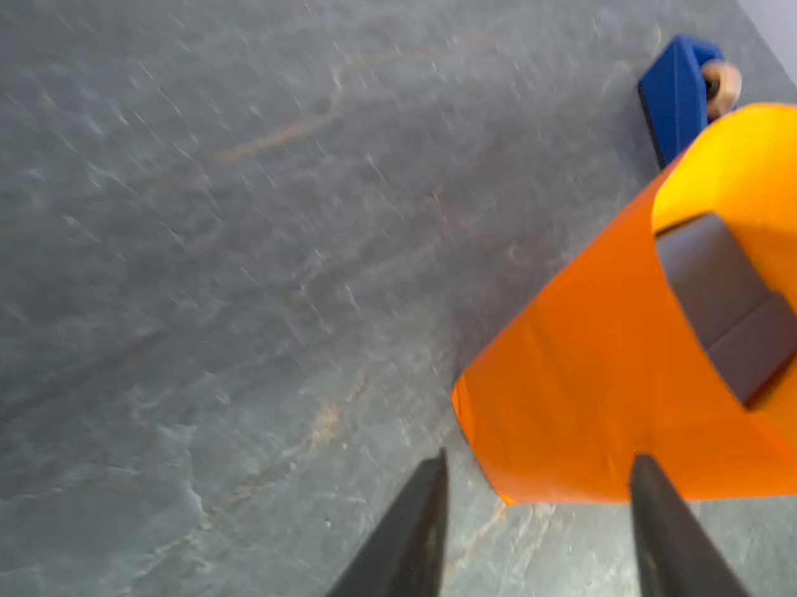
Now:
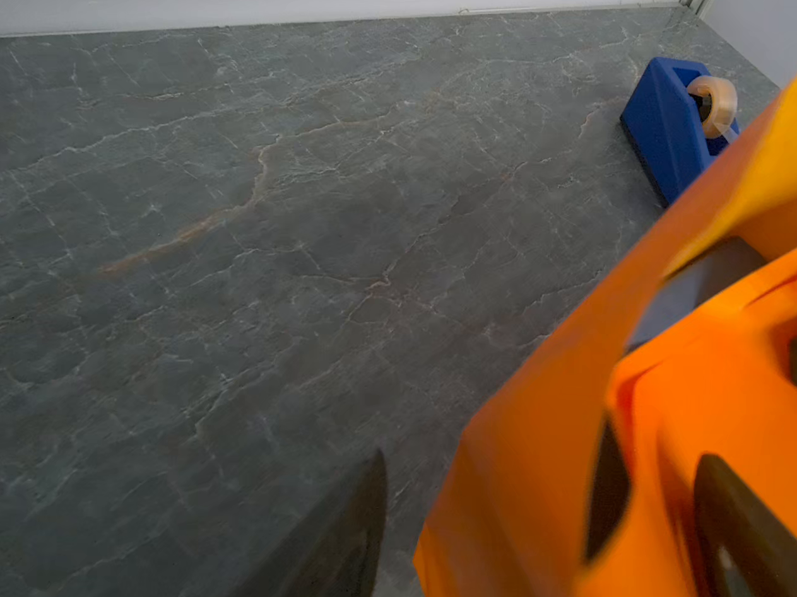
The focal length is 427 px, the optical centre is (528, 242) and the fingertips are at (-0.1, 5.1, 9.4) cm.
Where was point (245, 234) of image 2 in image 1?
[326, 142]
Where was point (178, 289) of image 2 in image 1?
[280, 181]
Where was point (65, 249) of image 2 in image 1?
[191, 134]
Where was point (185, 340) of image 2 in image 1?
[288, 221]
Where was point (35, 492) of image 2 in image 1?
[199, 312]
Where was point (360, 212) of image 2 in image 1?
[415, 137]
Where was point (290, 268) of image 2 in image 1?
[362, 177]
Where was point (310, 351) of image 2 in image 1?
[379, 244]
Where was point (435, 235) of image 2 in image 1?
[475, 166]
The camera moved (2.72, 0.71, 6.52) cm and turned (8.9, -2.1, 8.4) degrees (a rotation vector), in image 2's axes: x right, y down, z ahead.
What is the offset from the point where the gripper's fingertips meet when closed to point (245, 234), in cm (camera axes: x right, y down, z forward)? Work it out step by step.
Match in image 1: (326, 142)
Lens distortion: small
Without the rotation = (326, 142) rotated by (-8.9, 2.1, -8.4) degrees = (341, 239)
Parallax in x = 341 − 245 = 96 px
Pixels from centre = 341 − 528 = -187 px
Depth = (focal length × move right − pixels from centre × move ahead) ÷ parallax = (427 × 2.72 − (-187) × 6.52) ÷ 96 = (1161.44 − (-1219.24)) ÷ 96 = 2380.68 ÷ 96 = 24.8 cm
Right of the camera = (x − centre x) × depth ÷ focal length = (245 − 528) × 24.8 ÷ 427 = -16.4 cm
Down from the camera = (y − centre y) × depth ÷ focal length = (234 − 242) × 24.8 ÷ 427 = -0.5 cm
From the fingertips = (right, down, depth) − fingertips = (-16.4, -0.5, 24.8) − (-0.1, 5.1, 9.4) = (-16.3, -5.6, 15.4) cm
Would closing now pinch that exact spot? no
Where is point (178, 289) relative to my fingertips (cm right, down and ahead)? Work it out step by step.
Match in image 1: (280, 181)
Lens distortion: small
Without the rotation = (280, 181) rotated by (-8.9, 2.1, -8.4) degrees = (300, 283)
Parallax in x = 300 − 178 = 122 px
Pixels from centre = 300 − 528 = -228 px
Depth = (focal length × move right − pixels from centre × move ahead) ÷ parallax = (427 × 2.72 − (-228) × 6.52) ÷ 122 = (1161.44 − (-1486.56)) ÷ 122 = 2648 ÷ 122 = 21.7 cm
Right of the camera ≈ -17.8 cm
Down from the camera ≈ 2.2 cm
From the fingertips = (right, down, depth) − fingertips = (-17.8, 2.2, 21.7) − (-0.1, 5.1, 9.4) = (-17.7, -2.9, 12.3) cm
Would closing now pinch that exact spot? no
